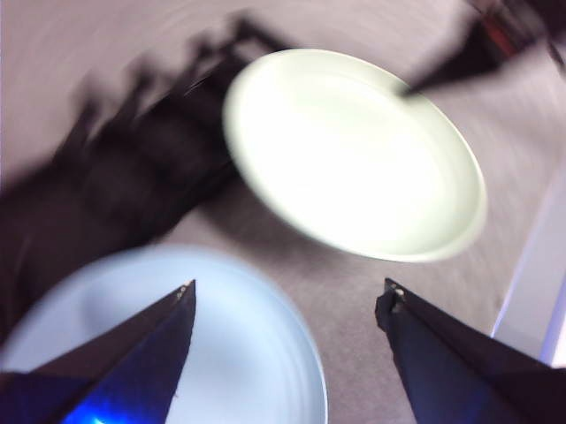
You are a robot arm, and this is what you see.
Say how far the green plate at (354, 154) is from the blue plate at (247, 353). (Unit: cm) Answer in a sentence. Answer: The green plate at (354, 154) and the blue plate at (247, 353) are 18.3 centimetres apart.
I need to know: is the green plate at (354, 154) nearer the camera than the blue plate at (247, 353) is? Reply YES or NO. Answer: NO.
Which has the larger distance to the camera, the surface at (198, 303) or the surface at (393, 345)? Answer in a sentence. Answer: Of the pair the surface at (198, 303) and the surface at (393, 345), the one farther out is the surface at (198, 303).
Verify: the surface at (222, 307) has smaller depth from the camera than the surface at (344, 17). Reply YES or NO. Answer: YES.
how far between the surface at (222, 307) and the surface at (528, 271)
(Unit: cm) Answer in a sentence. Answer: The distance separating the surface at (222, 307) and the surface at (528, 271) is roughly 29.1 centimetres.
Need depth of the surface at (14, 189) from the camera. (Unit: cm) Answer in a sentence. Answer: The range from the camera to the surface at (14, 189) is 34.5 centimetres.
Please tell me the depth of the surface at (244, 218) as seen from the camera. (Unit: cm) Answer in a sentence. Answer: The depth of the surface at (244, 218) is 36.9 centimetres.
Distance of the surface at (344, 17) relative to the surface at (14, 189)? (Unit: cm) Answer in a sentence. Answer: The 3D distance between the surface at (14, 189) and the surface at (344, 17) comes to 53.4 centimetres.
